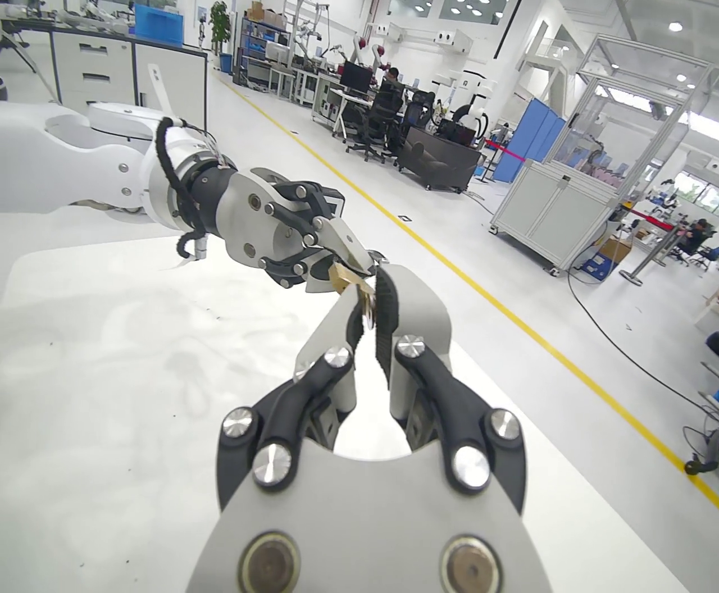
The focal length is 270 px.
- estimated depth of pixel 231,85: 16.8 feet
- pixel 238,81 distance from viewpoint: 17.1 feet
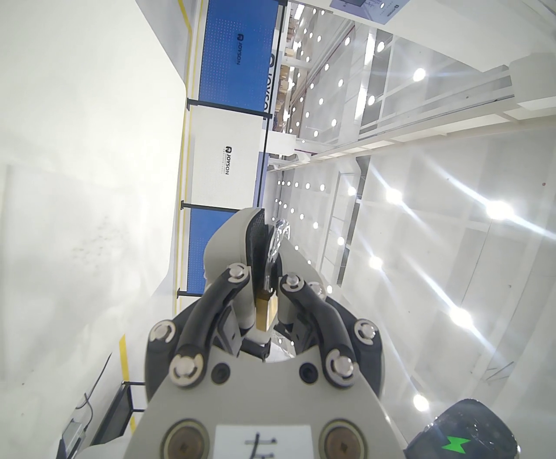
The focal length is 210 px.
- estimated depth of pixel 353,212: 33.5 feet
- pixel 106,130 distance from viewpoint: 0.9 feet
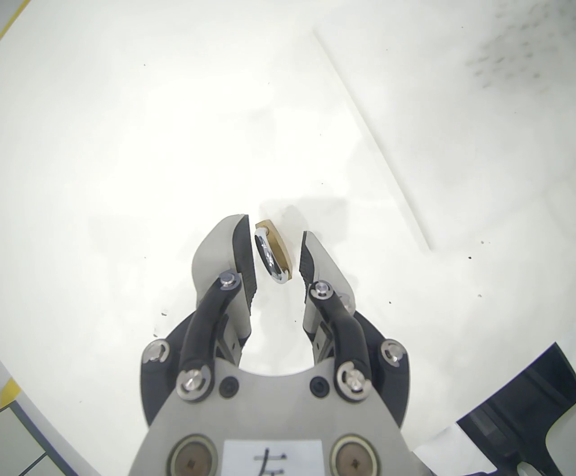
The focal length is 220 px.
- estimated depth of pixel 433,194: 0.5 feet
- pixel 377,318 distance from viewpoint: 0.6 feet
